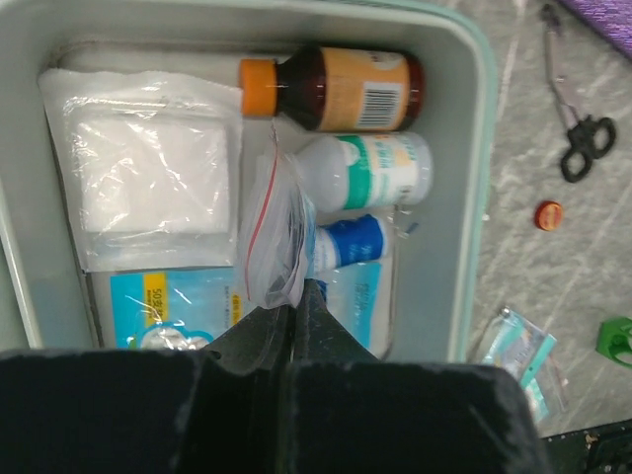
The actual distance between the surface at (126, 272) and the surface at (583, 59) is close to 37.3 cm.
The scene depth at the surface at (239, 451) is 5.4 cm.
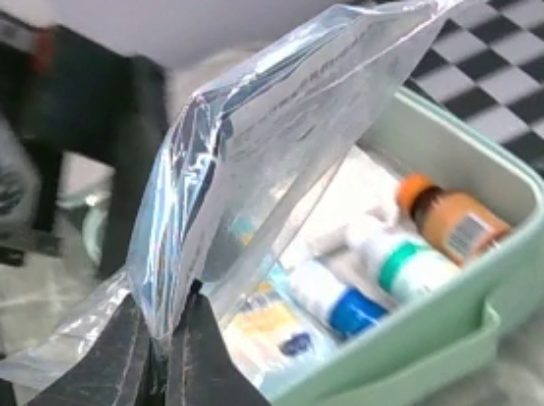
The actual distance between the surface at (16, 322) and the orange cap at pixel (413, 191) is close to 32.8 cm.
The scene depth at the orange cap at pixel (413, 191) is 55.3 cm.
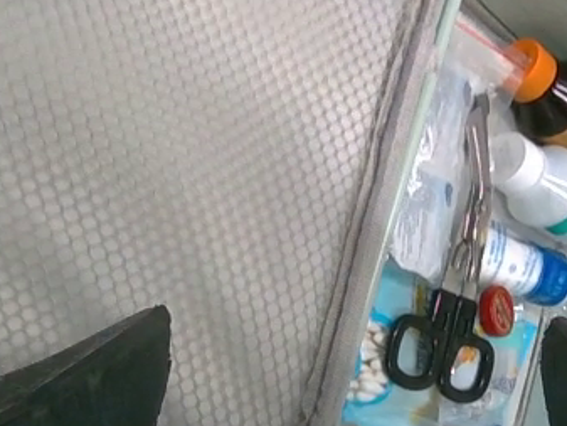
The actual distance between the surface at (374, 128) and the surface at (174, 189) is close to 6.3 cm.
The scene depth at the surface at (147, 211) is 17.1 cm.
